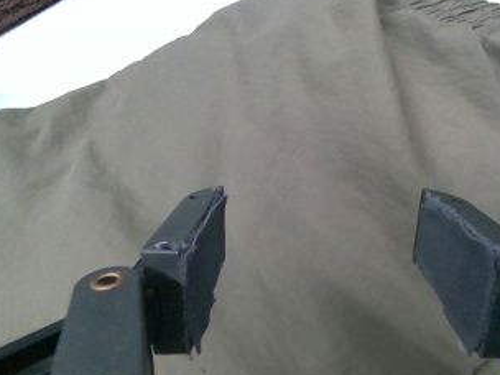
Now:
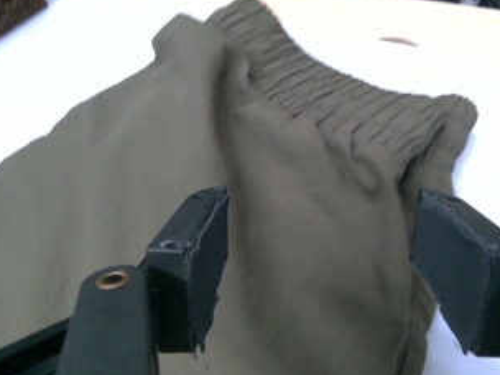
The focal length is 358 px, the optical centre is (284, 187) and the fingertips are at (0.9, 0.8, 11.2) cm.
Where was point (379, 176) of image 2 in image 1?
out of view
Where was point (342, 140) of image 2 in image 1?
out of view
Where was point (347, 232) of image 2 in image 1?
out of view
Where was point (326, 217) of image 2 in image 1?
[477, 108]
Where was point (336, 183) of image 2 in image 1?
[489, 77]
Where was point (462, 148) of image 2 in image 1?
out of view
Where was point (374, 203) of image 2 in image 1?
out of view
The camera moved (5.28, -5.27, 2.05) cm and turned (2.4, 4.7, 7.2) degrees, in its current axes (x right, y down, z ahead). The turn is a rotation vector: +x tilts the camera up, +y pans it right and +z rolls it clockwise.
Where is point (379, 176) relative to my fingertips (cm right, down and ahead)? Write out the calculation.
In image 1: out of view, so can't triangulate
Estimated depth: about 14.4 cm
Right of the camera = (x - centre x) * depth / focal length = (379 - 284) * 14.4 / 358 = 3.8 cm
Down from the camera = (y - centre y) * depth / focal length = (176 - 187) * 14.4 / 358 = -0.4 cm
Offset = (right, down, depth) - fingertips = (3.8, -0.4, 14.4) - (0.9, 0.8, 11.2) = (2.9, -1.2, 3.2) cm
If I closed now, would that point be between the fingertips? no
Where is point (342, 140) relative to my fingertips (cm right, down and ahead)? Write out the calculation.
In image 1: out of view, so can't triangulate
Estimated depth: about 15.6 cm
Right of the camera = (x - centre x) * depth / focal length = (342 - 284) * 15.6 / 358 = 2.5 cm
Down from the camera = (y - centre y) * depth / focal length = (140 - 187) * 15.6 / 358 = -2.0 cm
Offset = (right, down, depth) - fingertips = (2.5, -2.0, 15.6) - (0.9, 0.8, 11.2) = (1.6, -2.8, 4.4) cm
If I closed now, would that point be between the fingertips? no
